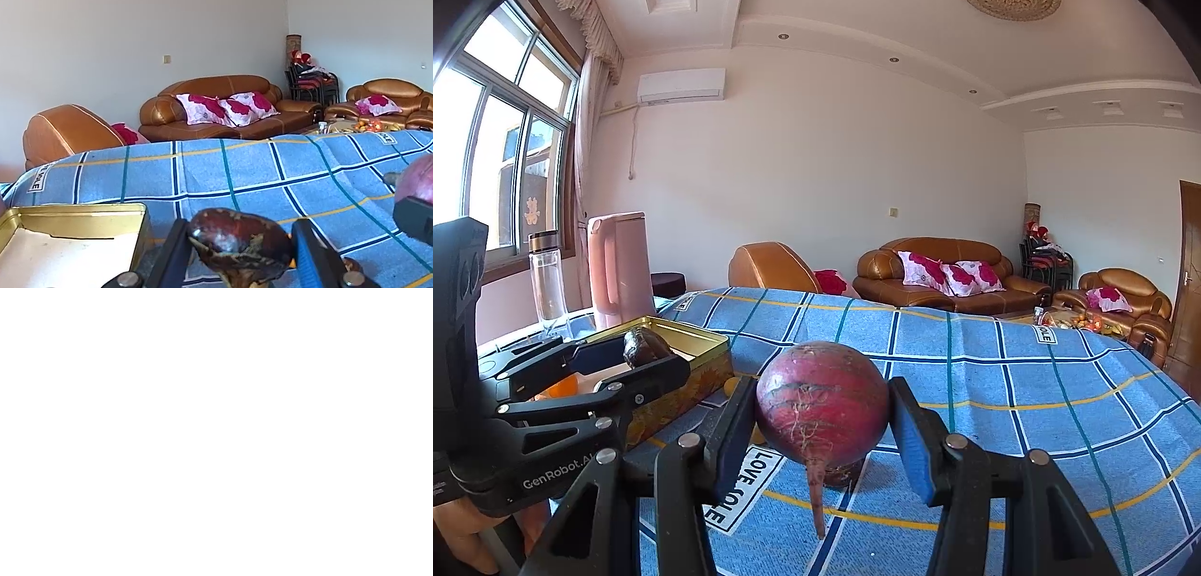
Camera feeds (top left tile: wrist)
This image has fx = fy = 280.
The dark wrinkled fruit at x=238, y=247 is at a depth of 9.8 centimeters.
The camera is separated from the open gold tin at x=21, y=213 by 26.5 centimeters.
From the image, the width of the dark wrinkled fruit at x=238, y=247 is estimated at 4.0 centimeters.
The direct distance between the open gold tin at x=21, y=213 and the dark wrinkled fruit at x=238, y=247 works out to 32.3 centimeters.
